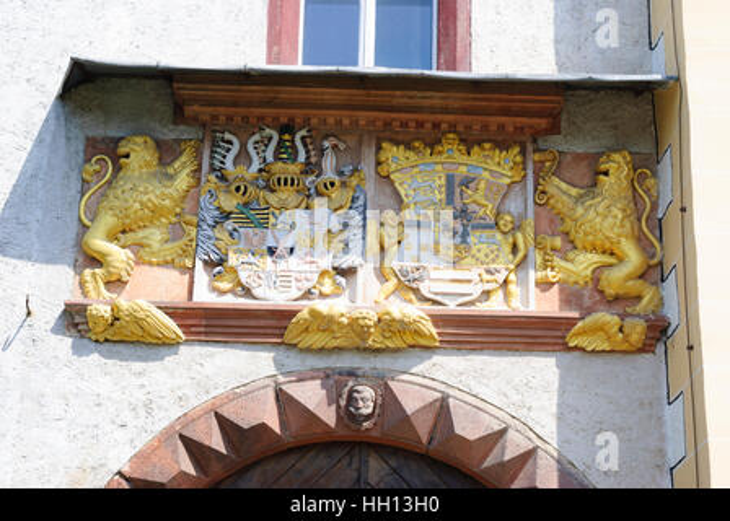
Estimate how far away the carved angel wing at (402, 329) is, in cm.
869.5
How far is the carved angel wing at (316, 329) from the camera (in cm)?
871.1
